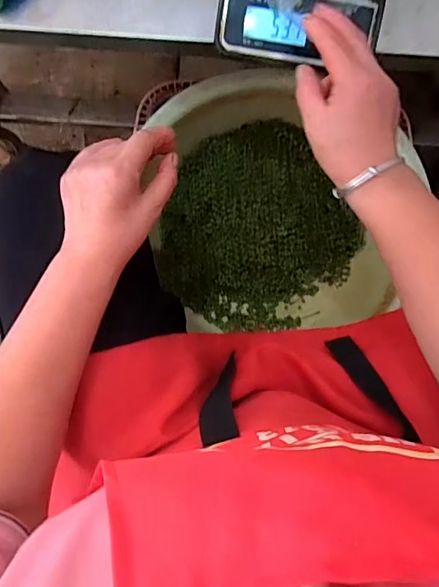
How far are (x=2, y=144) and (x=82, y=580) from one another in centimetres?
67.2

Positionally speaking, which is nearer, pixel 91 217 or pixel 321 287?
pixel 91 217

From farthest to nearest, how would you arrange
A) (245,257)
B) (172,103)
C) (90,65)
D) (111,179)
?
1. (90,65)
2. (245,257)
3. (172,103)
4. (111,179)

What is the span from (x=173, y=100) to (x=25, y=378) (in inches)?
15.74

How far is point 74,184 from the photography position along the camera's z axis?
0.366 metres

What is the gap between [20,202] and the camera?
16.01 inches

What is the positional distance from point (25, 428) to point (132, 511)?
0.133m

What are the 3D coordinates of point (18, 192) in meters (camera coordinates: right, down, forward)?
(-0.180, -0.090, 0.407)

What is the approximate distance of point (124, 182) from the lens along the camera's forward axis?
34.8 centimetres

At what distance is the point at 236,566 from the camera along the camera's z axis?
0.193m

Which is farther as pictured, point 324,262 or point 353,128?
point 324,262

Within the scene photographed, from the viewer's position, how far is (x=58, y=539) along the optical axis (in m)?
0.231

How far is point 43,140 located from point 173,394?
687 mm

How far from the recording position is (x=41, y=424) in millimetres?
324

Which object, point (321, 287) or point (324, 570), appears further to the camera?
point (321, 287)

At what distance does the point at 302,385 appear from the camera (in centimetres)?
46.9

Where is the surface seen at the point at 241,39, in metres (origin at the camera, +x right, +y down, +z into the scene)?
(0.020, -0.243, 0.445)

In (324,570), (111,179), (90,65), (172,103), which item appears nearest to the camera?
(324,570)

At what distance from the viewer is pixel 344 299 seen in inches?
26.79

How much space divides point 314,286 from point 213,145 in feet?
0.823

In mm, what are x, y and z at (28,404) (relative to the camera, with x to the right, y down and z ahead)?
(-135, 78, 320)

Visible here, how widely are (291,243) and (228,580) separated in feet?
1.716

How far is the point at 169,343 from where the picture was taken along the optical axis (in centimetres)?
44.8
